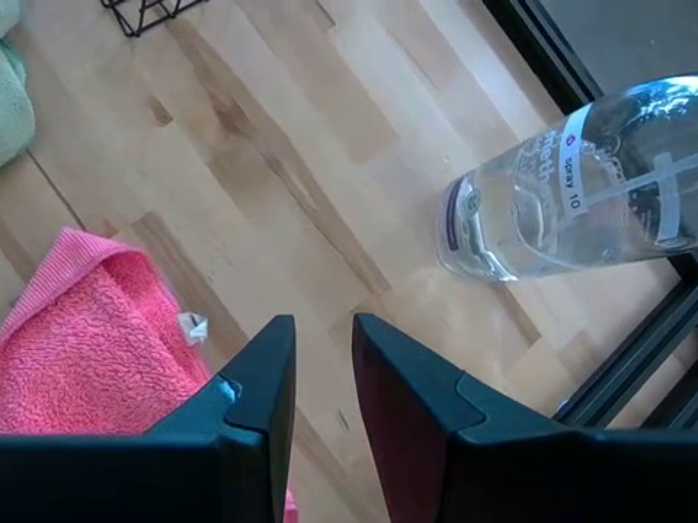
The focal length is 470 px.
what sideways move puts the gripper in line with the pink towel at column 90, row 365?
116 millimeters to the left, roughly.
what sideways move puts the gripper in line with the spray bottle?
131 millimeters to the right, roughly.
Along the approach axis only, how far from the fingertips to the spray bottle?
About 118 millimeters along the axis.
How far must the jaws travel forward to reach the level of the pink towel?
It's 118 millimeters.
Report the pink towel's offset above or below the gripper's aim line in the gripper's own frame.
It's 85 millimeters down.
